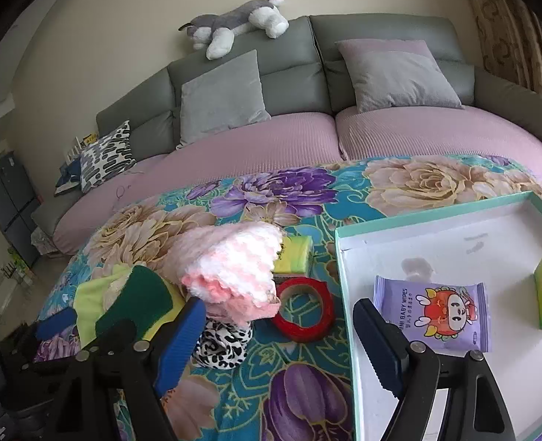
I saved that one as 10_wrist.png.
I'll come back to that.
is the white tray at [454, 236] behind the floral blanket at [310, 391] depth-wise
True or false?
true

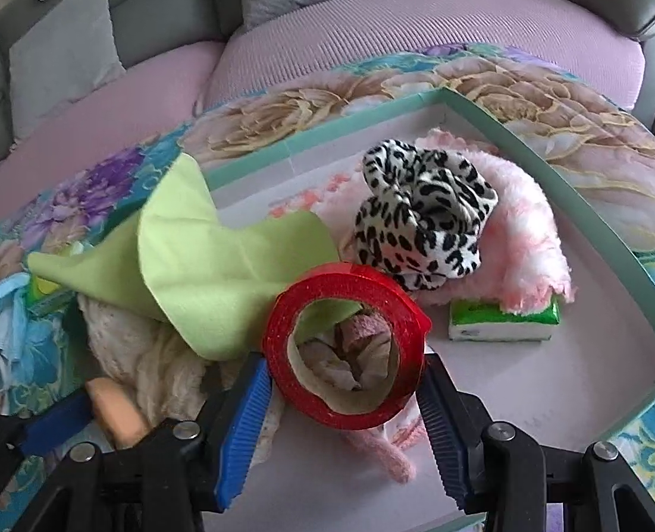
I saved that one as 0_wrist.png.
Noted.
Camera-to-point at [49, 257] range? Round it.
The depth at the point at [49, 257] is 5 inches.

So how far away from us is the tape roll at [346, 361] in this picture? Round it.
The estimated depth of the tape roll at [346, 361] from the camera is 5 inches.

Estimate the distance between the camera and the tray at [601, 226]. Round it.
The tray at [601, 226] lies at roughly 5 inches from the camera.

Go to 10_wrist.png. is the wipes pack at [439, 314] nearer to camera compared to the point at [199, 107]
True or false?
true

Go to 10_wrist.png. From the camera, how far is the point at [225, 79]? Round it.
The depth of the point at [225, 79] is 32 inches.

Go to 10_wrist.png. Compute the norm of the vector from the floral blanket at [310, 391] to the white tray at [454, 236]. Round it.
The actual distance between the floral blanket at [310, 391] and the white tray at [454, 236] is close to 8 inches.

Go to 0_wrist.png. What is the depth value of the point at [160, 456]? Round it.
From the lens, the point at [160, 456] is about 3 inches away.

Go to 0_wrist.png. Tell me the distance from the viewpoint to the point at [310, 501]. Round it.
The image puts the point at [310, 501] at a depth of 5 inches.

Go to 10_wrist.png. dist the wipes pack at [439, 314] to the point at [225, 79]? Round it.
The actual distance between the wipes pack at [439, 314] and the point at [225, 79] is close to 40 inches.

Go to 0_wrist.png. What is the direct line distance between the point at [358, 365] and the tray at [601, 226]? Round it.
Straight-line distance, the point at [358, 365] to the tray at [601, 226]: 5 inches.

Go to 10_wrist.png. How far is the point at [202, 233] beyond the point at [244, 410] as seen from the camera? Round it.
The distance from the camera to the point at [202, 233] exceeds that to the point at [244, 410] by 4 inches.

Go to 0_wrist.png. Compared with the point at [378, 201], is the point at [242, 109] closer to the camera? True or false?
false

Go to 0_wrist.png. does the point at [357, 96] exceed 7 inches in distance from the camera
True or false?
true

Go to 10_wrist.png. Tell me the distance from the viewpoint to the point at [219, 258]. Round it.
The point at [219, 258] appears at a camera distance of 5 inches.

